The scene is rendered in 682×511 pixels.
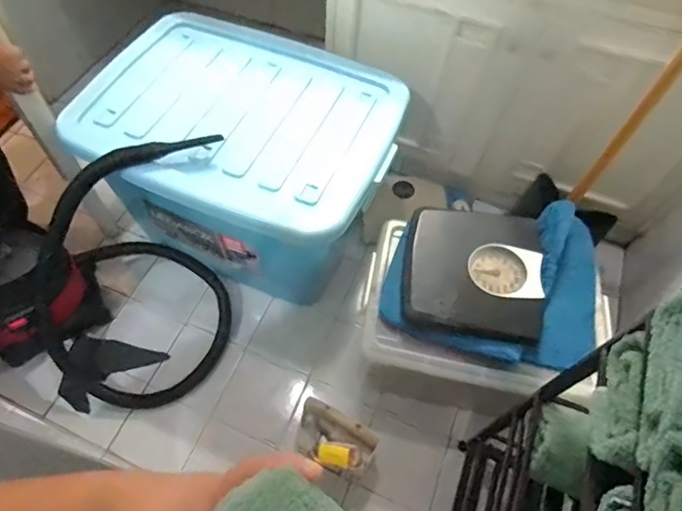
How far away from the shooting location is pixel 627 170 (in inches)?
53.39

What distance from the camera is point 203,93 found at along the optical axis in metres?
1.164

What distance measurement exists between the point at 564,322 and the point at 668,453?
0.666m

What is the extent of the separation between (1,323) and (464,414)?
4.013ft

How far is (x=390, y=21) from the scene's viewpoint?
1.216 metres

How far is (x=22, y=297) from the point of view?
3.701ft

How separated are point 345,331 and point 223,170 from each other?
0.607 meters

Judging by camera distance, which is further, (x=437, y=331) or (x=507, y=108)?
(x=507, y=108)

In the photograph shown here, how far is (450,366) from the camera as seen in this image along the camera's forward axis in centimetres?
104.1

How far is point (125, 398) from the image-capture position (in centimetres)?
124.3

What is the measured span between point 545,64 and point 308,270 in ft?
2.612

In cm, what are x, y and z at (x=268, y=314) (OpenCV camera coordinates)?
(-21.7, 17.6, 138.1)

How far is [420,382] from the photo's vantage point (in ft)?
4.315

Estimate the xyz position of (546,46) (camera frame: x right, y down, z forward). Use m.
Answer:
(0.476, -0.487, 1.117)

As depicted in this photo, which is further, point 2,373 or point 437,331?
point 2,373

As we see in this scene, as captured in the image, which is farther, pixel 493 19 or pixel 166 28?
pixel 166 28

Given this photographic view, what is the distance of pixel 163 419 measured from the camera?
1229mm

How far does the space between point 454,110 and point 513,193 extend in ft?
1.064

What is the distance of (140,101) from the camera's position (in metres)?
1.136

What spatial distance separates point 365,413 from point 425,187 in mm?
763

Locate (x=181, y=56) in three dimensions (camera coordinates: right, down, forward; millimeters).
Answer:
(-418, -520, 1192)
